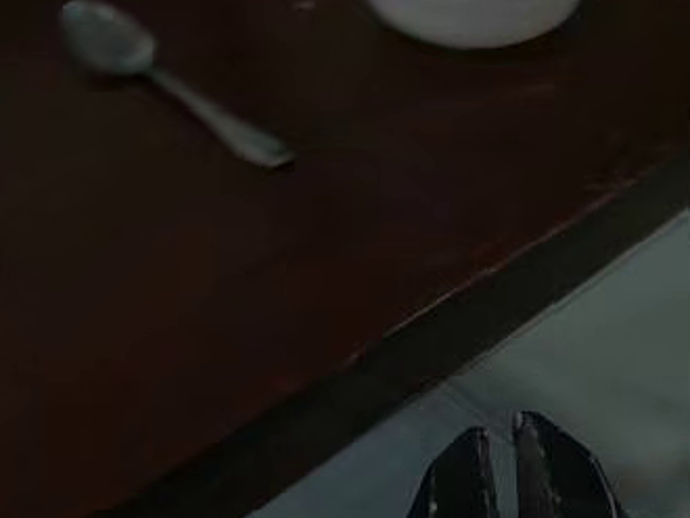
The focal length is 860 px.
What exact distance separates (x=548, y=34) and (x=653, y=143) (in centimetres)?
12.2

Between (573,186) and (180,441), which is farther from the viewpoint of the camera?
(573,186)

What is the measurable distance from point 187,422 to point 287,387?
37 millimetres

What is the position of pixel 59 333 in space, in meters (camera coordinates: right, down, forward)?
(-0.108, 0.029, 0.336)

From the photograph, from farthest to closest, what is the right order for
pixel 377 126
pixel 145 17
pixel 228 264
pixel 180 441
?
pixel 145 17
pixel 377 126
pixel 228 264
pixel 180 441

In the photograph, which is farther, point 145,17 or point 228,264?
point 145,17

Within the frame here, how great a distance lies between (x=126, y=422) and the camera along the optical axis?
299 mm

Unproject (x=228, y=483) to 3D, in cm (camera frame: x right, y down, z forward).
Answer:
(-4.1, 8.1, 30.8)

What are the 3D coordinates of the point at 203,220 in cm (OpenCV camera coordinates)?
(-6.1, -1.7, 38.9)

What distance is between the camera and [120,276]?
362 mm

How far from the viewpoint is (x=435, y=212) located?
1.260 feet

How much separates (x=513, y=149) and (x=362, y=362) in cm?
15.6

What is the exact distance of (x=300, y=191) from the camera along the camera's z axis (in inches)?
15.84

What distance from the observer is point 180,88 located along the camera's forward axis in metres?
0.468

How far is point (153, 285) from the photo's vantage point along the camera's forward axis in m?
0.356

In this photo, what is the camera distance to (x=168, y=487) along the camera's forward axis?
28.6cm

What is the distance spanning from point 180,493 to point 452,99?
0.862 feet

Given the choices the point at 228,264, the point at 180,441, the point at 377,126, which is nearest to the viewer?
the point at 180,441

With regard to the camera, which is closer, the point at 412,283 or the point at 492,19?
the point at 412,283

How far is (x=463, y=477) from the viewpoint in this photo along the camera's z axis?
9.1cm

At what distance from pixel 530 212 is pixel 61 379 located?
20.5 centimetres

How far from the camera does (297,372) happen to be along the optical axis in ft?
1.026

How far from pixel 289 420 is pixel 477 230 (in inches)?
4.75
